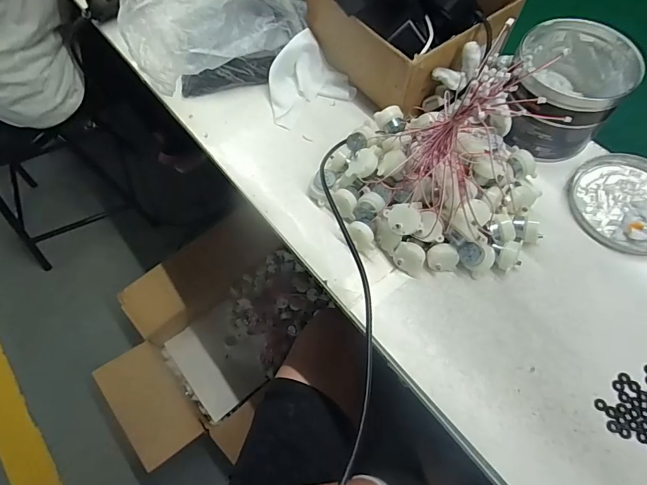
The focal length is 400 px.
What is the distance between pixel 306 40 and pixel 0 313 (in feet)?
4.04

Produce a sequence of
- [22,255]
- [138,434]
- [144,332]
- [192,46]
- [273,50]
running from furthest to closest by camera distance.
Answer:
[22,255]
[144,332]
[138,434]
[273,50]
[192,46]

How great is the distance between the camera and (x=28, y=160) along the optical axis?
1.10 meters

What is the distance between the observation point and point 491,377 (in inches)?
15.59

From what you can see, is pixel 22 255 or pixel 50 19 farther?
pixel 22 255

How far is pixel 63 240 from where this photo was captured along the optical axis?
124.2cm

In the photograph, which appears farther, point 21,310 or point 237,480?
point 21,310

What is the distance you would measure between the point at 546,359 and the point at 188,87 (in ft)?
1.79

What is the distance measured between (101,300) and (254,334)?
0.65m

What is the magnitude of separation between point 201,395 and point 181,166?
0.69 metres

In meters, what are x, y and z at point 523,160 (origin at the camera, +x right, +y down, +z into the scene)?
(0.229, -0.094, 0.470)

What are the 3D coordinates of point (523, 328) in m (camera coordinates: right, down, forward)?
(0.204, 0.088, 0.417)

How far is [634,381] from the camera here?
39.2 cm

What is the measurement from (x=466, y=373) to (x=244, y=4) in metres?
0.50

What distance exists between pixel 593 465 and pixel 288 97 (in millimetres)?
523

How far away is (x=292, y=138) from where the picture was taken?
1.729 feet

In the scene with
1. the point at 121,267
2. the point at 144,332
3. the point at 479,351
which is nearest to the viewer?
the point at 479,351

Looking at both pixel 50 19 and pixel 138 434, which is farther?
pixel 138 434

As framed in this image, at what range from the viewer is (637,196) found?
468 millimetres

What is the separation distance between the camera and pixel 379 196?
1.471ft

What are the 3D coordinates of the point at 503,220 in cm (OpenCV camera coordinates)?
(19.0, -2.3, 43.2)

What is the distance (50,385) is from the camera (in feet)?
4.12

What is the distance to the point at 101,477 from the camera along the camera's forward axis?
1.29 m
